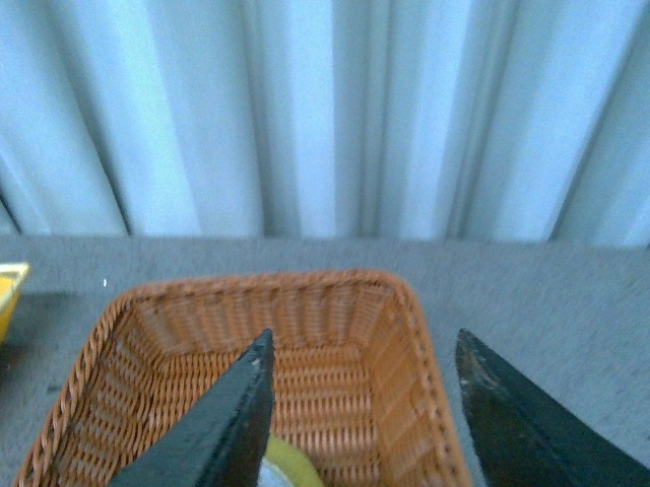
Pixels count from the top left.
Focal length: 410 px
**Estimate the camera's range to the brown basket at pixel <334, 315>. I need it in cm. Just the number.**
34

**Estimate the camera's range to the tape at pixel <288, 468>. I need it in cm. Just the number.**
22

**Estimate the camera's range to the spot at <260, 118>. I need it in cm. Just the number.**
44

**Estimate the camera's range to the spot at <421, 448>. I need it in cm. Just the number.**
24

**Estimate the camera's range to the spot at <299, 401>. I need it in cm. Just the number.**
31

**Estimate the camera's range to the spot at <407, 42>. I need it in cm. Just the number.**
37

